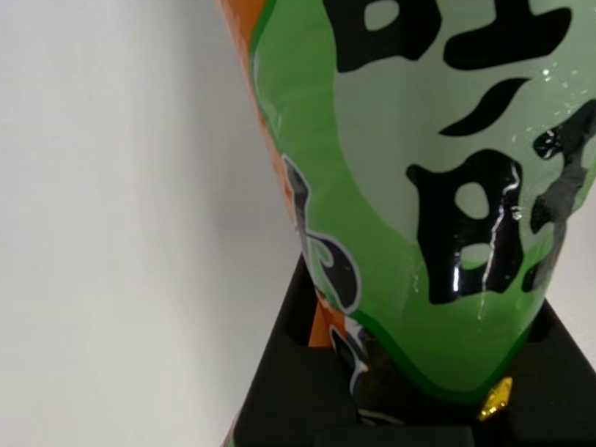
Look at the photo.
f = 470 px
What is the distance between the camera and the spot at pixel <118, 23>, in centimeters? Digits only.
21.9
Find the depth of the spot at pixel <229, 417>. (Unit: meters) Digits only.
0.219
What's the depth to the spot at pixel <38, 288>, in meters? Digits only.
0.233
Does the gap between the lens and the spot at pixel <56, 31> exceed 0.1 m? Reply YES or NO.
YES
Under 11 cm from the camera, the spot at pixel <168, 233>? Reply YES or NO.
NO
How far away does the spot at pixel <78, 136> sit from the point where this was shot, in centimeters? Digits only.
22.5
